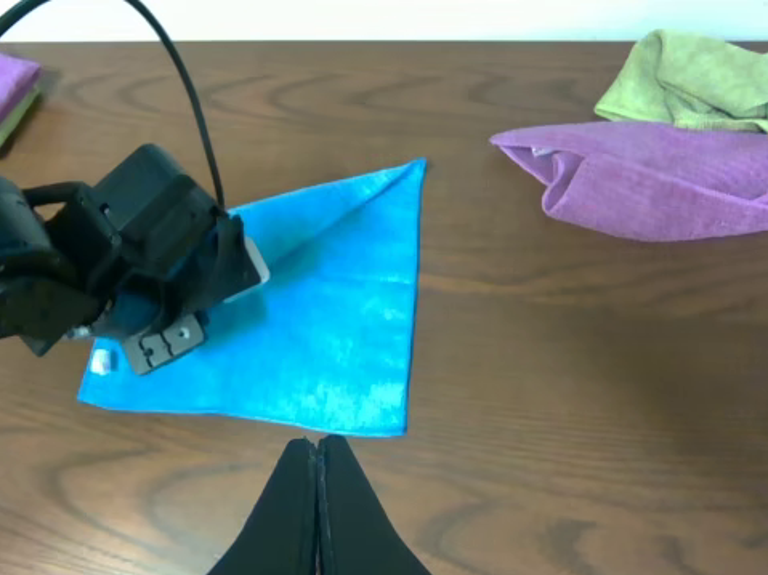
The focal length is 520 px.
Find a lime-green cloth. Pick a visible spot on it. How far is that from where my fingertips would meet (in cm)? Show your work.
Where the fingertips would meet: at (308, 476), depth ≈ 9.5 cm
Lime-green cloth: at (701, 85), depth ≈ 49.6 cm
Forward = object depth − fingertip depth = 49.6 − 9.5 = 40.1 cm
Right of the fingertips ≈ 37.8 cm
Down from the fingertips ≈ -22.8 cm
Total distance = √(forward² + right² + down²) = √(40.1² + 37.8² + (-22.8)²) = 59.6 cm
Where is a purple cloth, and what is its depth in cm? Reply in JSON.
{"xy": [658, 183], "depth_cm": 46.0}
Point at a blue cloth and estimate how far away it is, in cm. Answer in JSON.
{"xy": [302, 361], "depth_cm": 47.5}
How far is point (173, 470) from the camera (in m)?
0.45
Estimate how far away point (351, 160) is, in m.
0.57
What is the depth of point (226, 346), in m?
0.49
